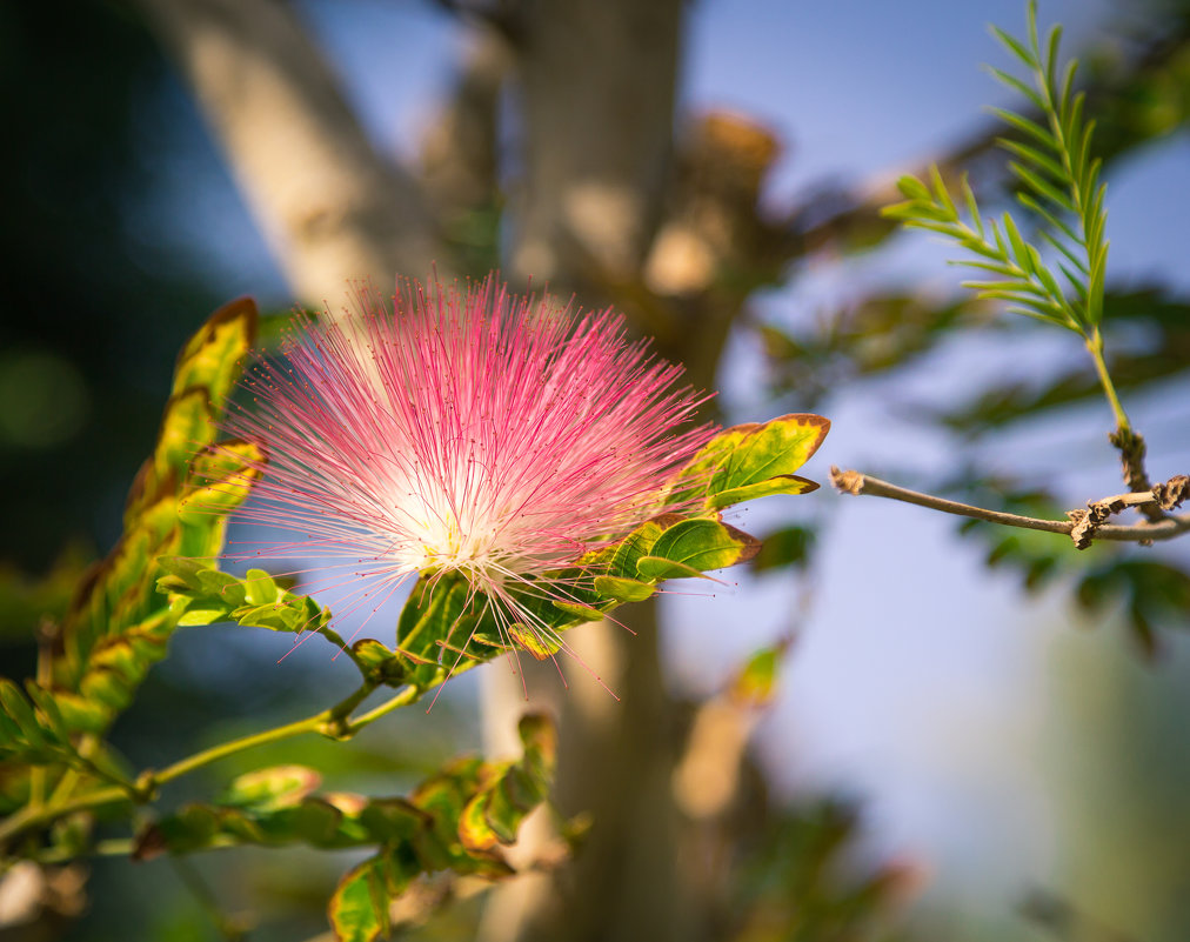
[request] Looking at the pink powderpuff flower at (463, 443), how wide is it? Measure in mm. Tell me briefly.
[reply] The pink powderpuff flower at (463, 443) has a width of 61 mm.
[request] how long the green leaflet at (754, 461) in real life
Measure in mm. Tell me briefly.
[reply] The length of the green leaflet at (754, 461) is about 20 mm.
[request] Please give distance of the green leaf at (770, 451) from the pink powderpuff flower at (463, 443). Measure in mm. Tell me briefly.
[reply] The green leaf at (770, 451) and the pink powderpuff flower at (463, 443) are 37 mm apart.
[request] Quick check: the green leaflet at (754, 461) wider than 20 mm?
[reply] no
